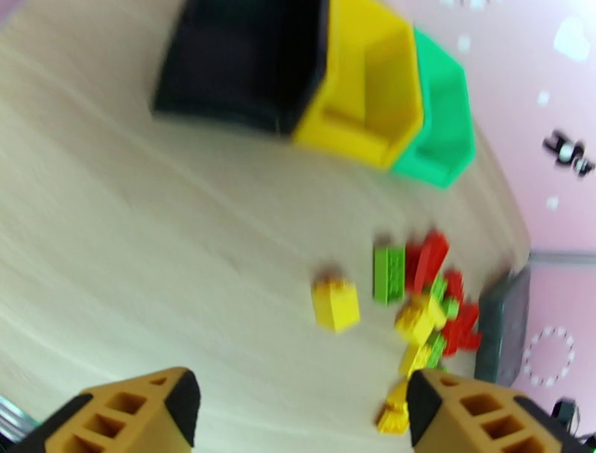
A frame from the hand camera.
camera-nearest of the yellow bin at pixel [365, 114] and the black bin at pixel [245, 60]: black bin
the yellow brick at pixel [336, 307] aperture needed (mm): 44
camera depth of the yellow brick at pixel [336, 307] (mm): 285
